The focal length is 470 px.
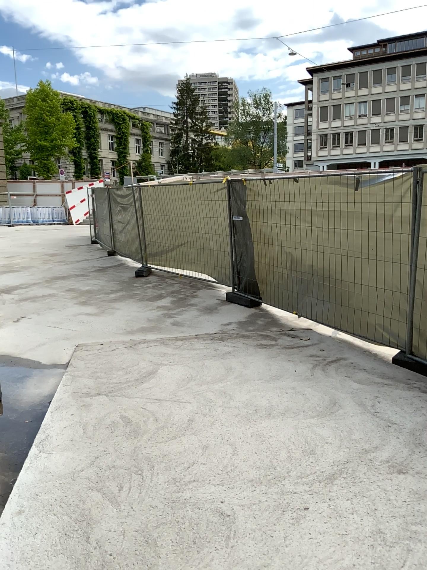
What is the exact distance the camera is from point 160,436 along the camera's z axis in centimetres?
320

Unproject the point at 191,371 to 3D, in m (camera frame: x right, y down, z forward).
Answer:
(-0.22, 0.85, 4.55)

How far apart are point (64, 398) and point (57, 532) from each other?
181 centimetres

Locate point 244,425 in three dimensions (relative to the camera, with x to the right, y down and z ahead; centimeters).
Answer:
(21, 100, 335)

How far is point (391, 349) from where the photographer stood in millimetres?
4992

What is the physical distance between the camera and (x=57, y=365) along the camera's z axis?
4.81 meters

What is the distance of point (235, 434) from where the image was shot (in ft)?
10.5

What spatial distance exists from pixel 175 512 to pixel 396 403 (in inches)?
81.8

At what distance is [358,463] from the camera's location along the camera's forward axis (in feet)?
9.20

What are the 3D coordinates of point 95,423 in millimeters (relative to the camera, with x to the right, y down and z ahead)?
(-866, 1018, 3455)

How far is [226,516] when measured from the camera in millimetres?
2322

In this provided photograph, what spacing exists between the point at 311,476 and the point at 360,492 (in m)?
0.28

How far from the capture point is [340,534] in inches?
86.0

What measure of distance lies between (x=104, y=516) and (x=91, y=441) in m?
0.89

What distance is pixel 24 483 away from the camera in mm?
2660

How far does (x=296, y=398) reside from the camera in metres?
3.82
